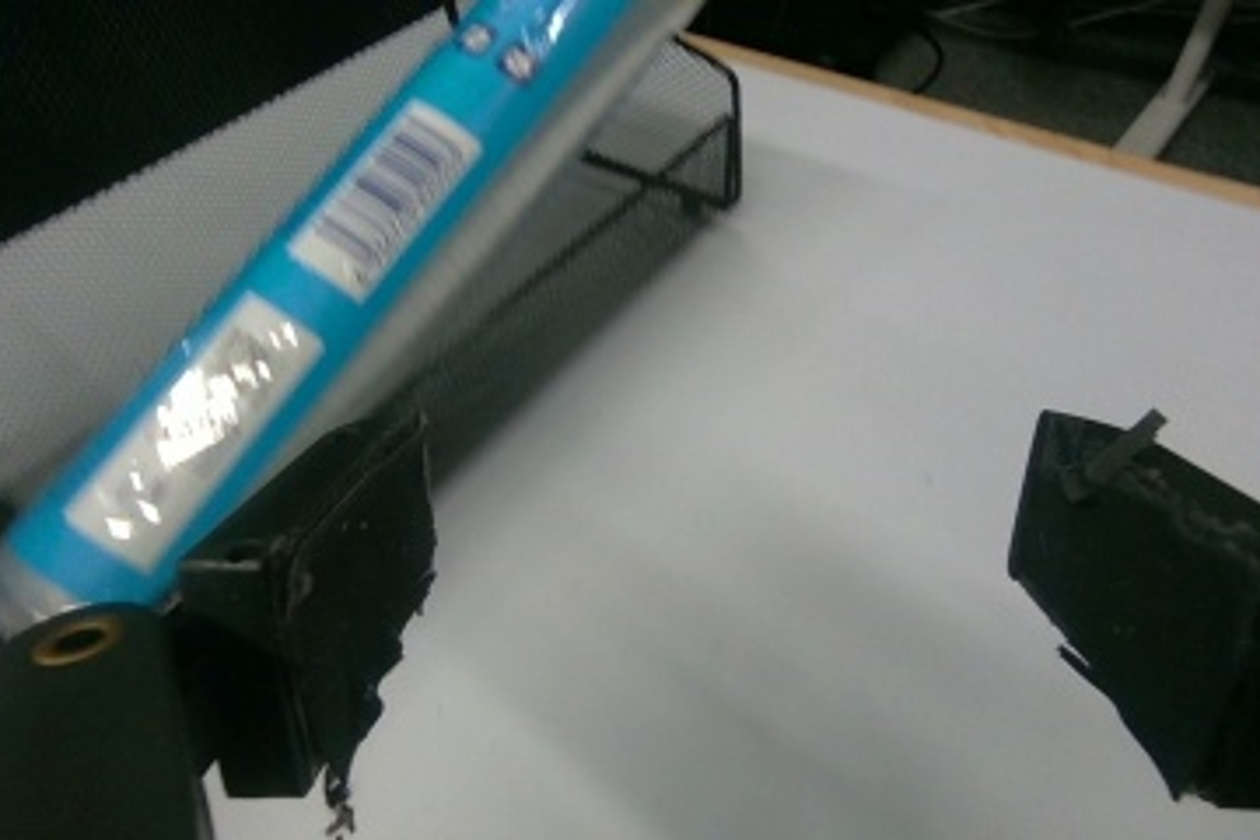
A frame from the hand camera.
- Tell me if the barcode label at pixel (365, 222) is wider than 6 centimetres. (Y/N)
- N
- Can you tell how far the barcode label at pixel (365, 222) is from the camera? (in cm)
- roughly 22.1 centimetres
- Measure the barcode label at pixel (365, 222) for me, longest side. (in cm)
- roughly 6.0 centimetres
